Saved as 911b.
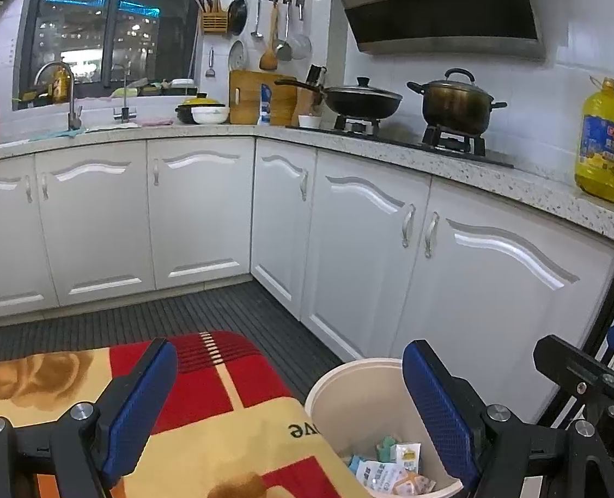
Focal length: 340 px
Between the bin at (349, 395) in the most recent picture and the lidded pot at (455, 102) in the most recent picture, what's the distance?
80.9 centimetres
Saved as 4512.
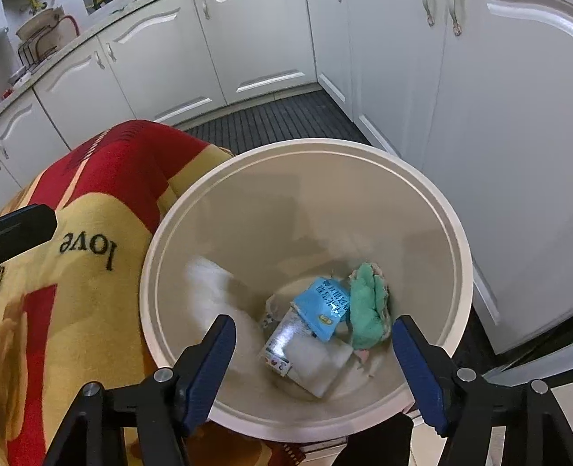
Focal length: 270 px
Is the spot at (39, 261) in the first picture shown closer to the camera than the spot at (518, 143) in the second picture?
no
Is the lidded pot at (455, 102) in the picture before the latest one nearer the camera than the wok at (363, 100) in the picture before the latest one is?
yes
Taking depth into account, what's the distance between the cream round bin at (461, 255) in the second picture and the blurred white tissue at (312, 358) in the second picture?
23.2 centimetres
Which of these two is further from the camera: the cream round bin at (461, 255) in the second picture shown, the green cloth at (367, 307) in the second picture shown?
the green cloth
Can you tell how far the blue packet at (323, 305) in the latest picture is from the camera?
36.2 centimetres
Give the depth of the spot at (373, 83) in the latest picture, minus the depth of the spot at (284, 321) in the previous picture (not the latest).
-69.3 centimetres
